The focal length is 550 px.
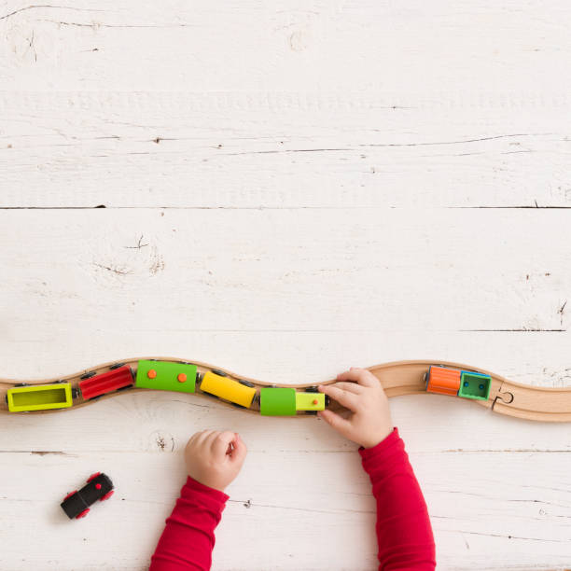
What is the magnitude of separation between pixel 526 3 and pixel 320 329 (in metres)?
0.54

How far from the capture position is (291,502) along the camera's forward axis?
773 mm

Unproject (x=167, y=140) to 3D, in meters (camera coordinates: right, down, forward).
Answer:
(-0.16, -0.20, 0.77)

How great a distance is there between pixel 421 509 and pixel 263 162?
1.69 feet

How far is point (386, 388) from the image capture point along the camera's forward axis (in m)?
0.76

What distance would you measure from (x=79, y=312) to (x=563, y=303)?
677mm

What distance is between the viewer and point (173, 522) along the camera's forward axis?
74 cm

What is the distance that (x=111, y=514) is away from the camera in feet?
2.51

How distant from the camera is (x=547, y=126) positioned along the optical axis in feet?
2.57

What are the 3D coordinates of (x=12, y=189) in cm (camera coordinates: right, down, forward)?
(-37, -13, 76)

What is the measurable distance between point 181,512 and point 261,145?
512mm

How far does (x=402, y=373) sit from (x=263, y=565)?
0.33 metres

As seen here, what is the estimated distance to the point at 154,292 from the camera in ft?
2.52

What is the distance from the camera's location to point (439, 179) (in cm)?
78

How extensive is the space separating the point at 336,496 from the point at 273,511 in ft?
0.29

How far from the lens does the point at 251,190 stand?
0.77 m

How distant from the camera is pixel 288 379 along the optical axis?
770 millimetres

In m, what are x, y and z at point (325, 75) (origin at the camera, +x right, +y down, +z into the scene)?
(0.06, -0.29, 0.77)
